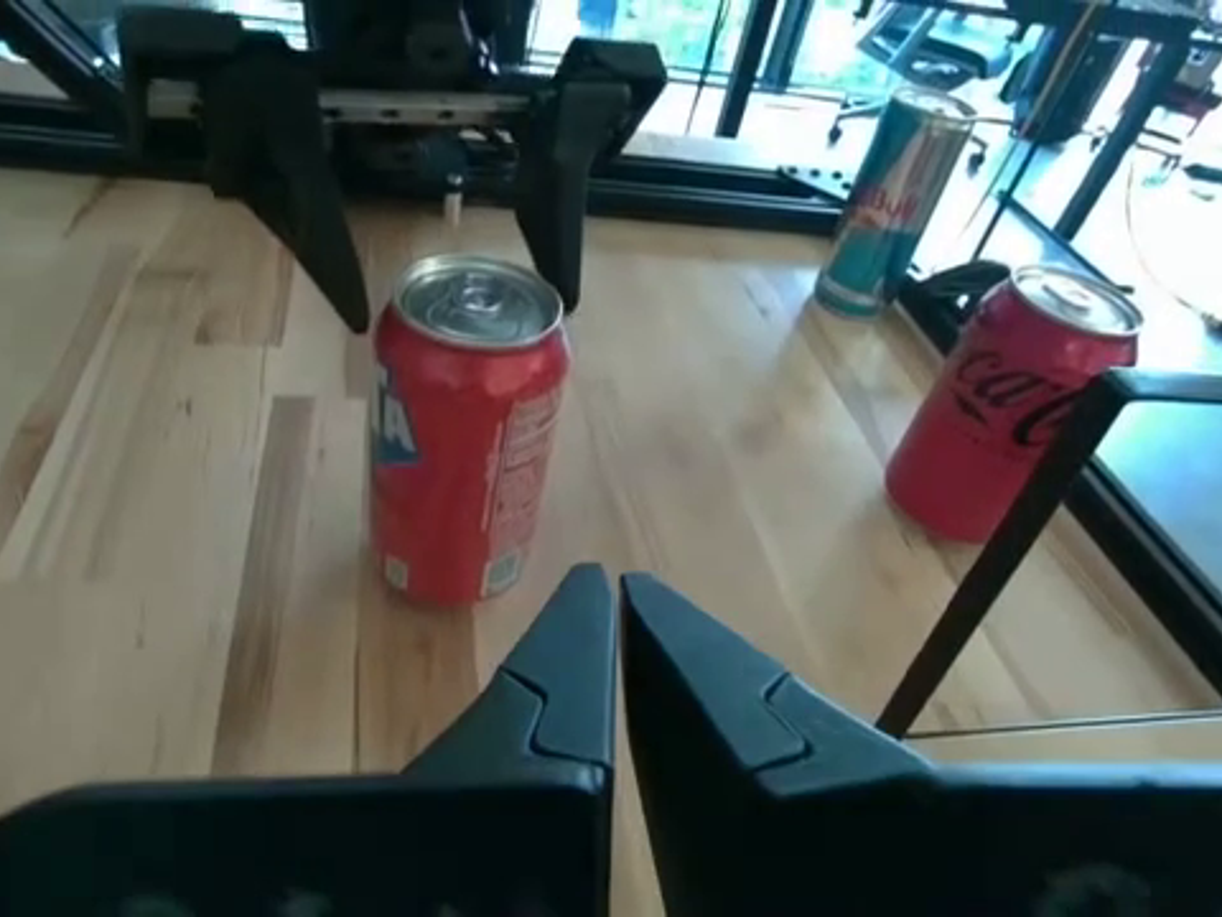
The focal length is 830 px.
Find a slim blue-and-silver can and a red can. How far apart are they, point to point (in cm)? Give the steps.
Slim blue-and-silver can: at (922, 136), depth ≈ 47.4 cm
Red can: at (1052, 332), depth ≈ 32.5 cm
Difference across the image ≈ 13.7 cm
Depth difference = 47.4 − 32.5 = 14.9 cm
Distance = √(difference across the image² + depth difference²) = √(13.7² + 14.9²) = 20.2 cm
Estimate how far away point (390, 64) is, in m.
0.269
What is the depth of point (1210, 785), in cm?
3.6
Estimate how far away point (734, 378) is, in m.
0.475
